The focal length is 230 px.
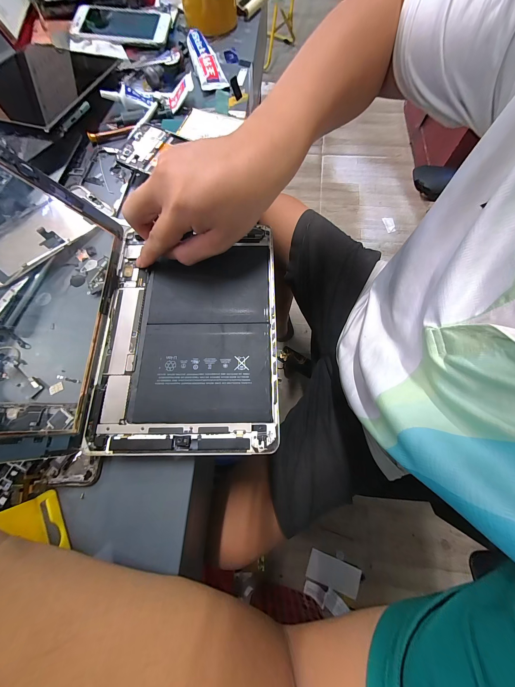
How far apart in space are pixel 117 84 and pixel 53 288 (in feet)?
1.21

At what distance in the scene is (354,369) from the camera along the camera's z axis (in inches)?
14.85

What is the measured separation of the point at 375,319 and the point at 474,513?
267 millimetres

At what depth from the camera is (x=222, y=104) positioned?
1.045ft

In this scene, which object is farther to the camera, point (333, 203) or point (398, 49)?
point (333, 203)

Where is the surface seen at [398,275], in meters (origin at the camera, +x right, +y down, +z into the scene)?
(0.181, -0.086, 0.299)

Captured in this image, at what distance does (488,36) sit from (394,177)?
1.37m

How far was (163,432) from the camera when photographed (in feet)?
0.67

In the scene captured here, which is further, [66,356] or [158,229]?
[66,356]

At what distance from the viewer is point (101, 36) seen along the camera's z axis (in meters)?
0.38

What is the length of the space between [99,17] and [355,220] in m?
1.08

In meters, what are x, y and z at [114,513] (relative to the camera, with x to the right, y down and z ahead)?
(-0.123, 0.146, 0.202)

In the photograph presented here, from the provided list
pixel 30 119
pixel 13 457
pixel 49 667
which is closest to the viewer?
pixel 49 667

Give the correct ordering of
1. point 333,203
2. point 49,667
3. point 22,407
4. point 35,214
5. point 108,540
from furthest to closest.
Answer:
point 333,203, point 35,214, point 22,407, point 108,540, point 49,667

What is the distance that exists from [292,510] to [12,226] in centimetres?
54.2

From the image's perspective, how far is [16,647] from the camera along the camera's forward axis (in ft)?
0.37

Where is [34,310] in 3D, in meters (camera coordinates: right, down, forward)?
(-0.249, -0.037, 0.261)

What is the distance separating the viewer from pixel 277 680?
0.15 meters

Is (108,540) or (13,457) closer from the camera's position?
(13,457)

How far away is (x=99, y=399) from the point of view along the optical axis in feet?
0.70

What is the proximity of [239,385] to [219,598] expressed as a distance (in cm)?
15.7

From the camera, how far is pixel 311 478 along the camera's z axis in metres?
0.39

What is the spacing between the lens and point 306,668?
0.525 ft
